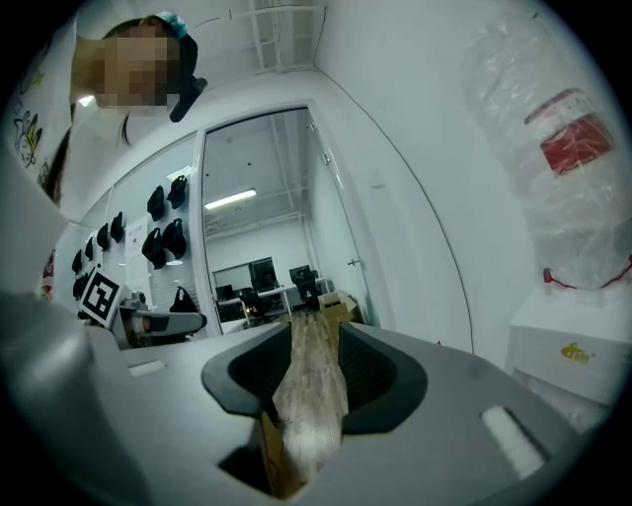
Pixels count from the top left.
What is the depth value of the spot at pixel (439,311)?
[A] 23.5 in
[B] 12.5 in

[A] 23.5 in

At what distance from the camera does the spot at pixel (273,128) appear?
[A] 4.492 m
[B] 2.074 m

[B] 2.074 m

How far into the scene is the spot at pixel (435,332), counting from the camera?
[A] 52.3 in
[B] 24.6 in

[B] 24.6 in

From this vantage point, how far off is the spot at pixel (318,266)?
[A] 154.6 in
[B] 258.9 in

[A] 154.6 in

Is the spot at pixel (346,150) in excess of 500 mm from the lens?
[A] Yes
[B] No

[A] Yes

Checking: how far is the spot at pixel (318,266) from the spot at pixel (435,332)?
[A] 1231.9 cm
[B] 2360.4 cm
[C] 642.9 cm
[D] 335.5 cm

[D] 335.5 cm

